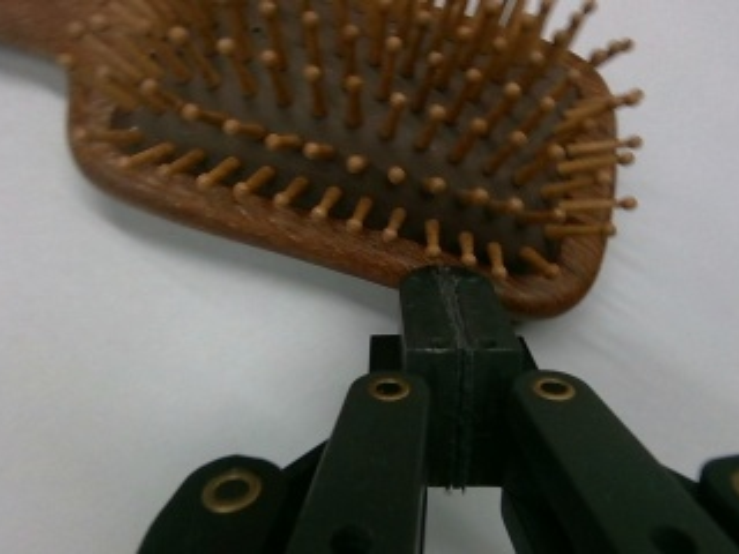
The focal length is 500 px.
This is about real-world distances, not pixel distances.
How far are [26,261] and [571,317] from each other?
129mm

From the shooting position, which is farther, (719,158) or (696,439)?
(719,158)

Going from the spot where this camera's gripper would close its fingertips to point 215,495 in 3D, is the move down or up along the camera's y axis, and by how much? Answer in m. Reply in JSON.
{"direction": "down", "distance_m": 0.018}

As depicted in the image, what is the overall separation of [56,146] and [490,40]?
4.27 inches

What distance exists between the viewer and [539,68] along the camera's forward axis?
10.7 cm

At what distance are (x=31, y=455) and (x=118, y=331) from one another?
0.028m

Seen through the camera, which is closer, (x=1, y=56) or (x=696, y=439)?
(x=696, y=439)

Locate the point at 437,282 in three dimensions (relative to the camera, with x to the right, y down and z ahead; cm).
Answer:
(1.2, 0.1, 9.0)

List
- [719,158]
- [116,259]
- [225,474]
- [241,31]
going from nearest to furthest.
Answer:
[225,474] → [241,31] → [116,259] → [719,158]

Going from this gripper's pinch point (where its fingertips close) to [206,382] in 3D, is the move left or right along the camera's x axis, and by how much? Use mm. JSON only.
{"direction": "left", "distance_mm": 50}

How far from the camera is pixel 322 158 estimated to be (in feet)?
0.322

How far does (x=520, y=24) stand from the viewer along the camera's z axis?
102 mm

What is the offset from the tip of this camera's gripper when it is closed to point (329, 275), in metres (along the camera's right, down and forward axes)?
(-0.024, -0.007, 0.010)

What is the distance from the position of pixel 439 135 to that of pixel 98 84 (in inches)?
2.65

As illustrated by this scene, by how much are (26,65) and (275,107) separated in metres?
0.085

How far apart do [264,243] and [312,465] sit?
5.3 cm

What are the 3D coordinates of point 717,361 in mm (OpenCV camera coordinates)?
(89, 22, 123)

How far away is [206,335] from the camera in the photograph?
114 millimetres

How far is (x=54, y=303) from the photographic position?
0.114 meters

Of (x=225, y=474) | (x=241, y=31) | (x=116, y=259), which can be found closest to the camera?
(x=225, y=474)

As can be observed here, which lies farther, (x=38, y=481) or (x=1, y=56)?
(x=1, y=56)

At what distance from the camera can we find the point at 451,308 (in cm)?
8.1

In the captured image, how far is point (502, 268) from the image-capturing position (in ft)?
0.315

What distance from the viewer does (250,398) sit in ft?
0.359

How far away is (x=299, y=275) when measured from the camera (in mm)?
122

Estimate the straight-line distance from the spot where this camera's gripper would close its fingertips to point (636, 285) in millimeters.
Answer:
59

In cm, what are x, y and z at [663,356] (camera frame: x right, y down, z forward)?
(7.4, 2.0, 12.2)
